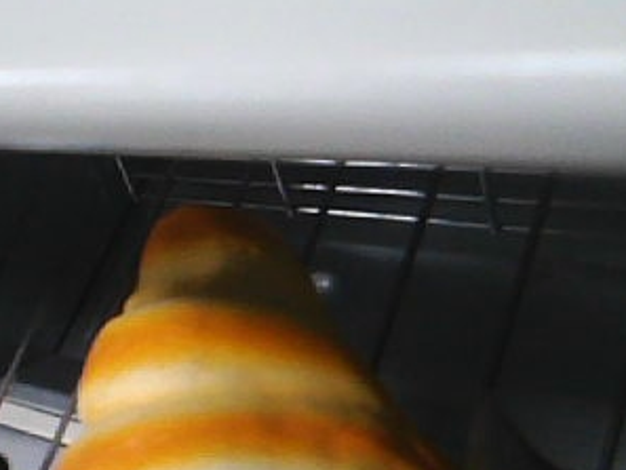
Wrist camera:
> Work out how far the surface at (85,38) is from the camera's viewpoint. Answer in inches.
around 3.1 inches
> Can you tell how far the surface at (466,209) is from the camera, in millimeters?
around 276 millimeters
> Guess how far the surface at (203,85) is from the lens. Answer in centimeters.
around 7.3 centimeters
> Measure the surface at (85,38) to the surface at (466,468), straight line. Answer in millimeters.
around 61 millimeters
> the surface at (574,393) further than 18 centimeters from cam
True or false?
true
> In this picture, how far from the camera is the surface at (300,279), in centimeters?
around 17.0 centimeters
